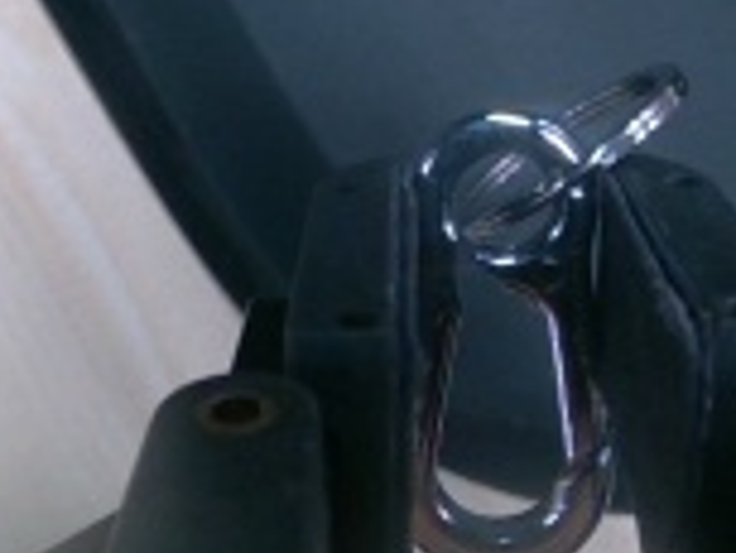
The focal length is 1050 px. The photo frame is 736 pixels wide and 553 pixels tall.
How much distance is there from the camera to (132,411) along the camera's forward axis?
0.175m

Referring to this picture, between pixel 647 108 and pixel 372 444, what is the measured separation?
5.6 cm

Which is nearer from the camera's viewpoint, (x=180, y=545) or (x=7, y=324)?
(x=180, y=545)

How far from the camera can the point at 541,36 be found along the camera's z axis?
0.164 meters

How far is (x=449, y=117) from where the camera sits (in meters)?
0.166

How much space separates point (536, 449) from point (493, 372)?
0.050ft

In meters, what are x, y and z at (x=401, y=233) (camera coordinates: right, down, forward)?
(0.003, -0.004, 0.094)

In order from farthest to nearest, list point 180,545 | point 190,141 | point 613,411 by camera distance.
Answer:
point 190,141 → point 613,411 → point 180,545

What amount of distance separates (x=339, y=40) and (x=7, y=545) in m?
0.100

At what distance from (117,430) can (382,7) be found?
8.1 cm

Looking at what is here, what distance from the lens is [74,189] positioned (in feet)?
0.555

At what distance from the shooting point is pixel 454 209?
11.3 cm

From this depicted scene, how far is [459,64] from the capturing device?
0.541 feet

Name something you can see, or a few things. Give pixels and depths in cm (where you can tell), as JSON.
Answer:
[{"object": "silver carabiner clip", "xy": [502, 401], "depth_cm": 17.7}, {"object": "key ring", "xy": [526, 170]}]

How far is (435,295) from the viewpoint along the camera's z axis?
113mm

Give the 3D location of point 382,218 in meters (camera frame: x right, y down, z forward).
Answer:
(0.001, -0.005, 0.094)

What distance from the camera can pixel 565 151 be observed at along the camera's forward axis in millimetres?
110

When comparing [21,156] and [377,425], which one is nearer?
[377,425]
